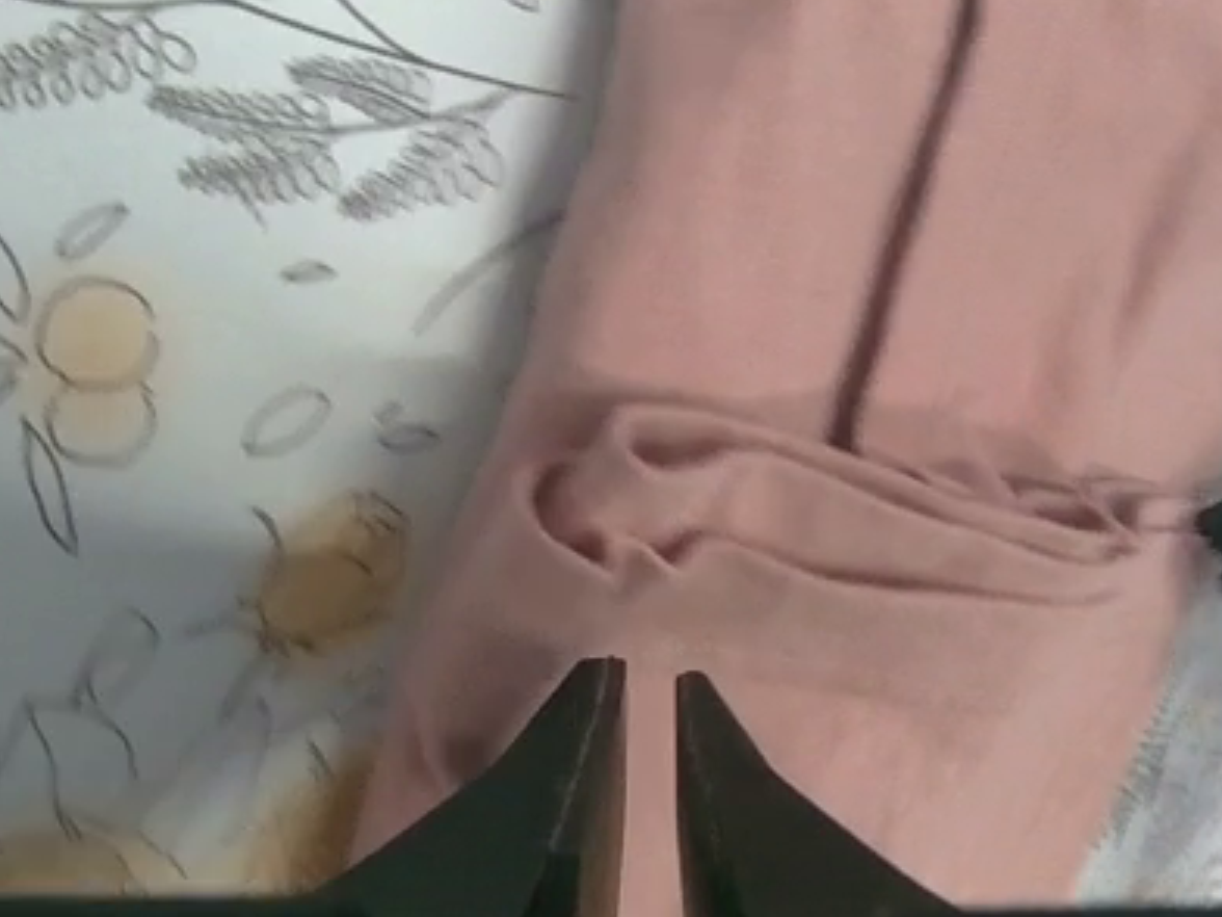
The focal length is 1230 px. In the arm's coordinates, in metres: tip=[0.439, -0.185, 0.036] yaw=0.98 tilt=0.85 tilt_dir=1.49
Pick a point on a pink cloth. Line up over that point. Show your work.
Pink cloth: pixel (1005, 76)
Where the gripper would land: (618, 675)
Offset right in the image ≈ 0.088 m
Offset up in the image ≈ 0.061 m
Image right, in the arm's axes = (cos(yaw), sin(yaw)) = (cos(0.98), sin(0.98)) = (0.557, 0.830)
Image up, in the arm's axes = (-sin(yaw), cos(yaw)) = (-0.830, 0.557)
Move = offset right × image right + offset up × image up = 0.088 × (0.557, 0.830) + 0.061 × (-0.830, 0.557) = (-0.002, 0.107) m
Target = tip + move = (0.439, -0.185) + (-0.002, 0.107) = (0.437, -0.078) m
Length of the move = √((-0.002)² + 0.107²) = 0.107 m
Lined up already (within 0.02 m)? 0.107 ≥ 0.02, so no
